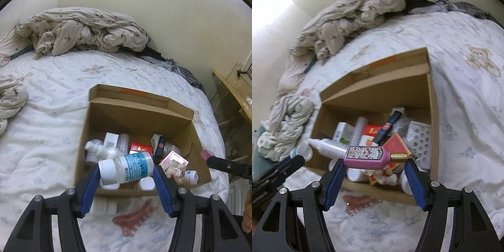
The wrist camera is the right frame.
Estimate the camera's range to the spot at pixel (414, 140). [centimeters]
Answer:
It's about 20.1 cm away.
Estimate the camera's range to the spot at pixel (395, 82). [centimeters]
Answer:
It's about 19.4 cm away.
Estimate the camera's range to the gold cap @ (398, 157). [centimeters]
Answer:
It's about 11.5 cm away.
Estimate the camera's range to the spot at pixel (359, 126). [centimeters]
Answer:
It's about 28.7 cm away.
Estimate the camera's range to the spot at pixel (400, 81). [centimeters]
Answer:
It's about 18.9 cm away.
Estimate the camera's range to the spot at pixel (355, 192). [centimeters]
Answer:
It's about 24.7 cm away.
